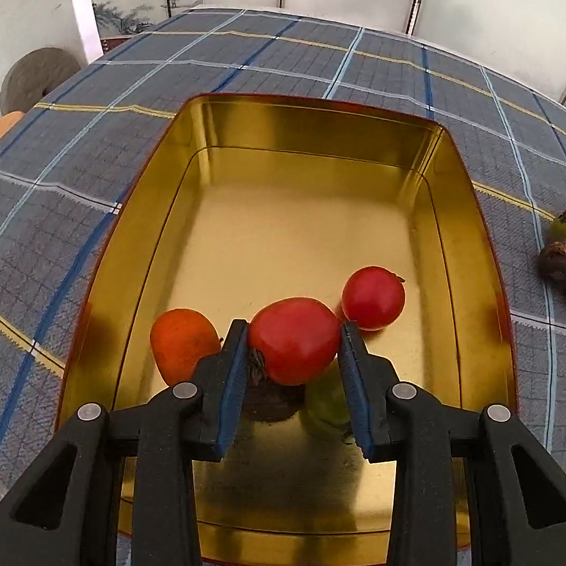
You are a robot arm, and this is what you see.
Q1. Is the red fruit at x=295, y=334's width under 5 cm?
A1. yes

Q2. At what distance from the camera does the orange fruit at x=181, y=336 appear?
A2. ~11.7 cm

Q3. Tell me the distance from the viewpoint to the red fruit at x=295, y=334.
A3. ~10.6 cm

